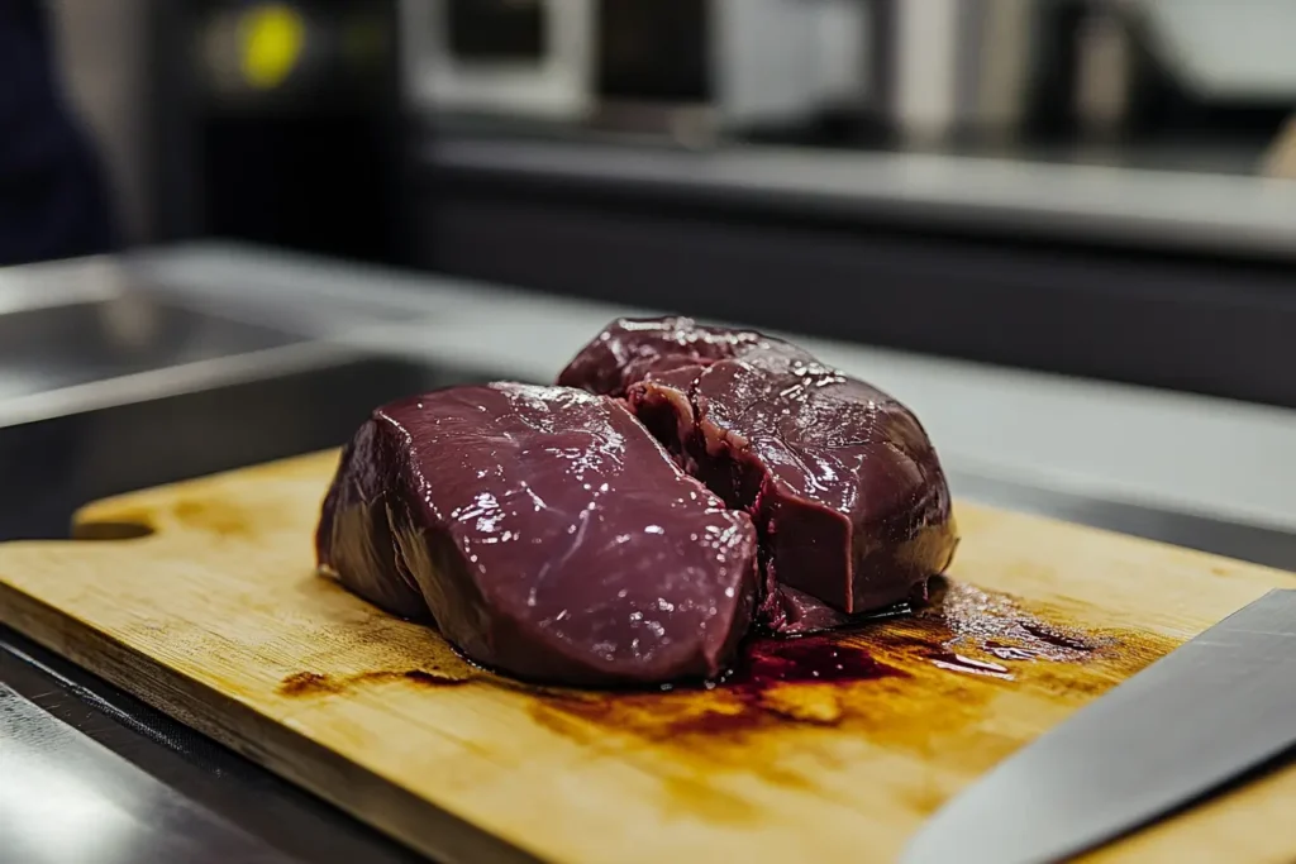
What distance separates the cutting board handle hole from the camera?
29.7 inches.
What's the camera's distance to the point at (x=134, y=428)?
34.8 inches.
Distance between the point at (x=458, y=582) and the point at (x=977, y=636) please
5.6 inches.
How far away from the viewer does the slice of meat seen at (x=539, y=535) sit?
24.2 inches.
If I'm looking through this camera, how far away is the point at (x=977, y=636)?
25.2 inches.
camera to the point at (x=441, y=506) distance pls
24.7 inches.
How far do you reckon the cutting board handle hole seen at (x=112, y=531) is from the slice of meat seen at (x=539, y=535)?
7.9 inches.
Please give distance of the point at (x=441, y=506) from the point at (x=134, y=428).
11.4 inches.
